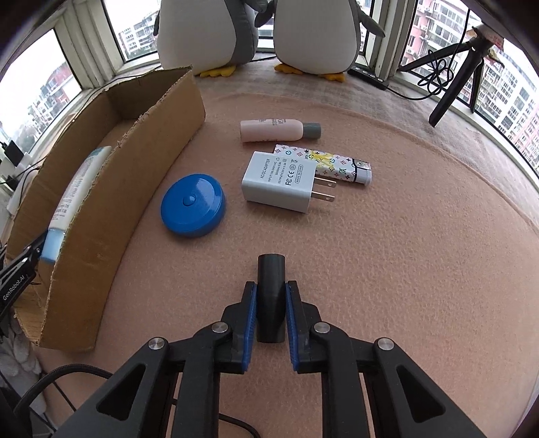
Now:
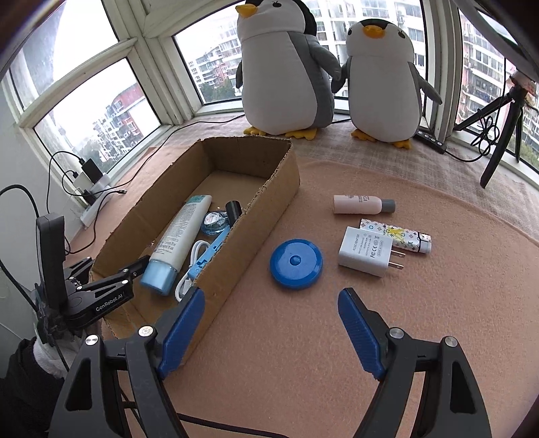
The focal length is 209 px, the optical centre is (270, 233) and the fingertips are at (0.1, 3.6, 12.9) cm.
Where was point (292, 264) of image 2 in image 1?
[185, 205]
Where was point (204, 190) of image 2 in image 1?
[106, 143]
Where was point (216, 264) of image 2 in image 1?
[88, 215]
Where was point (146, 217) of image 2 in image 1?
[50, 185]
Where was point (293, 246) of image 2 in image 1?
[188, 183]
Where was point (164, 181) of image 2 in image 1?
[65, 141]
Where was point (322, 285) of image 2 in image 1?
[227, 229]
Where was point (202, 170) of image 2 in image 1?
[107, 122]
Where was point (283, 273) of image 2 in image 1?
[175, 217]
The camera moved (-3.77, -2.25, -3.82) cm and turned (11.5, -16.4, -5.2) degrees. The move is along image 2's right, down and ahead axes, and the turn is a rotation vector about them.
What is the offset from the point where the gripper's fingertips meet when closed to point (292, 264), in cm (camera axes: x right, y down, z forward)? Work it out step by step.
Match in image 1: (185, 205)
Lens distortion: too large to triangulate
Estimated depth ≈ 18.9 cm
Right of the camera = (x - centre x) * depth / focal length = (292 - 270) * 18.9 / 209 = 2.0 cm
Down from the camera = (y - centre y) * depth / focal length = (264 - 233) * 18.9 / 209 = 2.8 cm
From the fingertips = (right, down, depth) - fingertips = (2.0, 2.8, 18.9) - (0.1, 3.6, 12.9) = (1.9, -0.8, 6.0) cm
Between the fingers? no
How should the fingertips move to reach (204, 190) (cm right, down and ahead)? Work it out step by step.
Match in image 1: (106, 143)
Lens distortion: too large to triangulate
Estimated depth ≈ 29.9 cm
Right of the camera ≈ -10.0 cm
Down from the camera ≈ -6.5 cm
From the fingertips = (right, down, depth) - fingertips = (-10.0, -6.5, 29.9) - (0.1, 3.6, 12.9) = (-10.1, -10.1, 17.0) cm
Between the fingers? no
